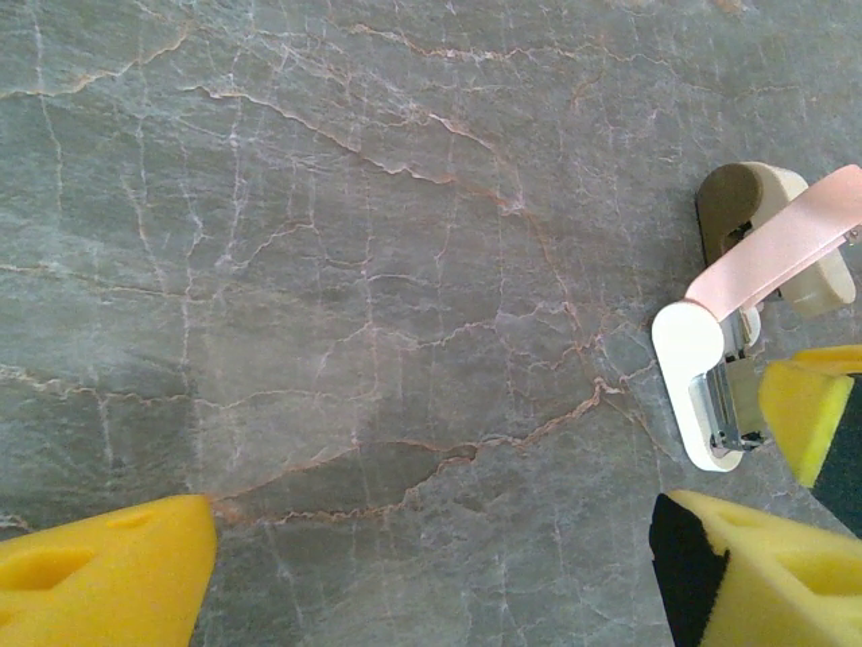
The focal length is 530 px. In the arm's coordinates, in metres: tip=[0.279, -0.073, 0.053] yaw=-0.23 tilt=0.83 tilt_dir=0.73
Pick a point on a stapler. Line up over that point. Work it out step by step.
Stapler: pixel (773, 229)
Going straight down, the gripper lands at: (339, 496)
Gap right in the picture ≈ 0.119 m
Gap up in the picture ≈ 0.074 m
Picture right, in the arm's axes = (cos(yaw), sin(yaw)) = (cos(-0.23), sin(-0.23)) = (0.974, -0.228)
Picture up, in the arm's axes = (-sin(yaw), cos(yaw)) = (0.228, 0.974)
Move = gap right × picture right + gap up × picture up = 0.119 × (0.974, -0.228) + 0.074 × (0.228, 0.974) = (0.133, 0.045) m
New position = tip + move = (0.279, -0.073) + (0.133, 0.045) = (0.412, -0.028) m
Distance to move = √(0.133² + 0.045²) = 0.140 m
Lined up to begin with (within 0.02 m)? 0.140 ≥ 0.02, so no
